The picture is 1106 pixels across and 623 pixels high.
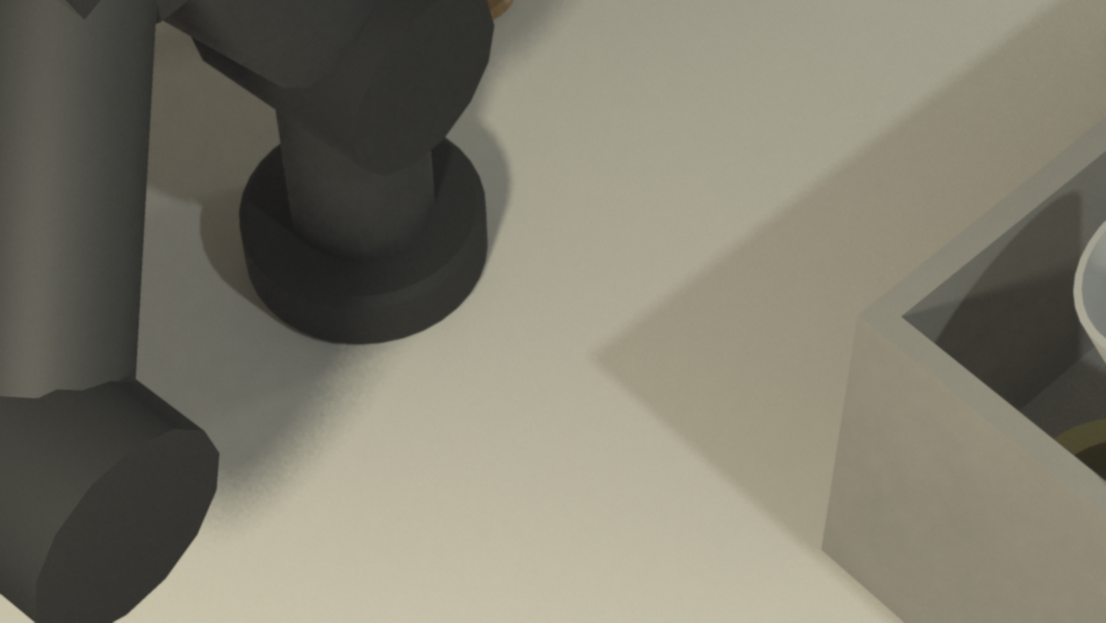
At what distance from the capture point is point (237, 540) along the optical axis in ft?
3.50

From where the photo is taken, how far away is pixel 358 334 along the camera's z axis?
1.12 metres

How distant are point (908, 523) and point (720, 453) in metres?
0.12

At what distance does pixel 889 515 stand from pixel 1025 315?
0.341ft

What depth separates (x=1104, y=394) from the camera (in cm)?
110.5

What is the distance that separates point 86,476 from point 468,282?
348mm

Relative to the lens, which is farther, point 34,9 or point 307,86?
point 307,86

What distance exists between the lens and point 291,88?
100.8 cm

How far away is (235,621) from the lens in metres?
1.04

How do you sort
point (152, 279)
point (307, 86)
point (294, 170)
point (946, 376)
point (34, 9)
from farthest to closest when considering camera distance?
point (152, 279)
point (294, 170)
point (307, 86)
point (946, 376)
point (34, 9)

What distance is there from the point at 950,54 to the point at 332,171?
0.34m

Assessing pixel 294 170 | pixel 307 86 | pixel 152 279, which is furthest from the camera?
pixel 152 279

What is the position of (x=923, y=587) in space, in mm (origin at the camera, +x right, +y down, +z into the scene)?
(150, 112, 1011)

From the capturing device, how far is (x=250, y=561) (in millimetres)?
1061

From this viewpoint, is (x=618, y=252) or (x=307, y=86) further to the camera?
(x=618, y=252)

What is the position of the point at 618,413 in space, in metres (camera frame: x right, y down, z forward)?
(0.029, 0.045, 1.104)

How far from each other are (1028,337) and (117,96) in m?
0.42

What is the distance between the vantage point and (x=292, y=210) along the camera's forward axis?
1.11 meters

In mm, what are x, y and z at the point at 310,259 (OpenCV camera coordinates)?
(-108, -23, 1112)

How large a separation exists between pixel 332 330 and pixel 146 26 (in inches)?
11.88

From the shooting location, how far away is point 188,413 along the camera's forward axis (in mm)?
1106

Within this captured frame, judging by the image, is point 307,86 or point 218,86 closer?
point 307,86

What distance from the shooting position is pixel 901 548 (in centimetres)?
100.5
